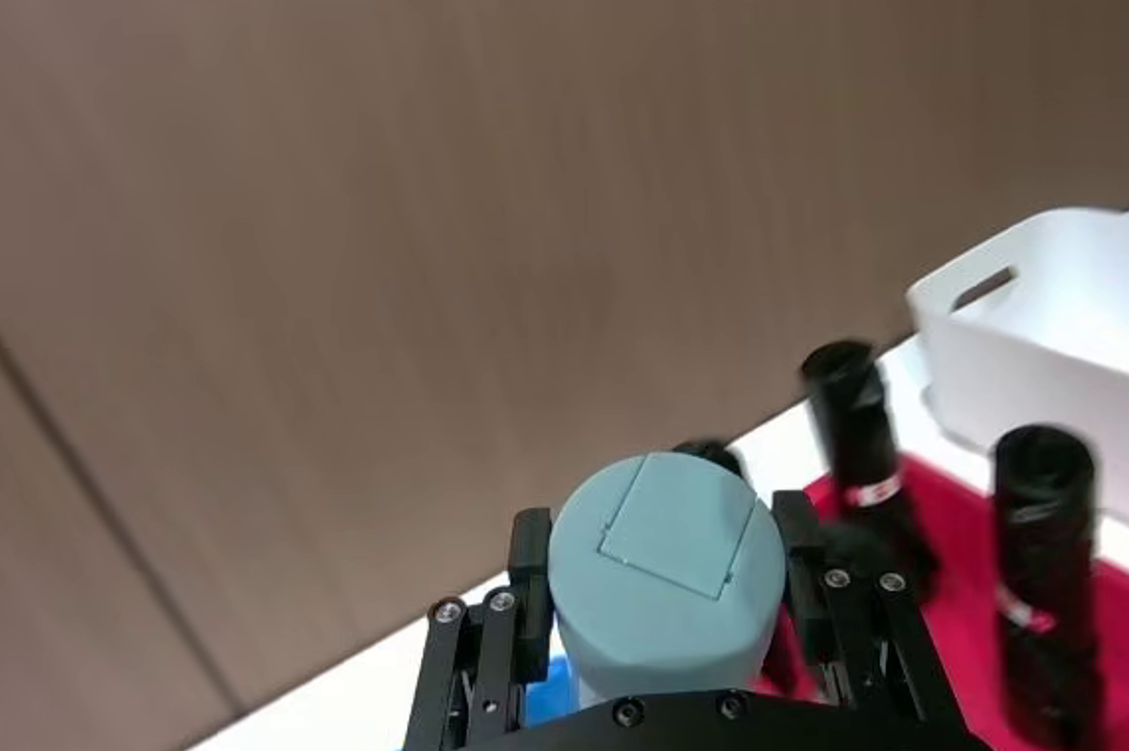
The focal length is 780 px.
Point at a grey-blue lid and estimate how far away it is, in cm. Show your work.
Location: (665, 548)
Endpoints: (550, 582), (784, 562)
Size in the image = √((784 - 550)² + (582 - 562)²) = 235 px
Physical size ≈ 4.9 cm
Depth = focal length · physical size / size in the image = 780 · 4.9 / 235 = 16.3 cm
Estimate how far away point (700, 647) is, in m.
0.155
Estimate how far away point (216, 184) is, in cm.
41.4
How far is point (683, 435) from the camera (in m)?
0.617
